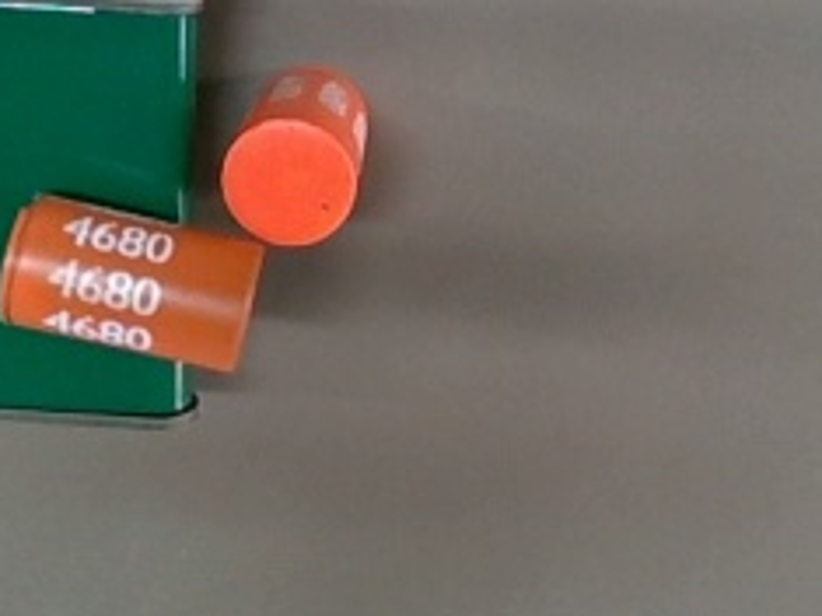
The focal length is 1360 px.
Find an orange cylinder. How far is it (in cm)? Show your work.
Location: (89, 274)
Edges: (4, 254), (250, 308)
Size in the image = sqrt((250 - 4)^2 + (308 - 254)^2) = 252 px
Real size: about 8.4 cm
Distance from the camera = focal length * real size / size in the image = 1360 * 8.4 / 252 = 45.3 cm
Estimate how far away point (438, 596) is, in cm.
60.3
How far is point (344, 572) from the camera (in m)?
0.600
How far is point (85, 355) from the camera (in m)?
0.494
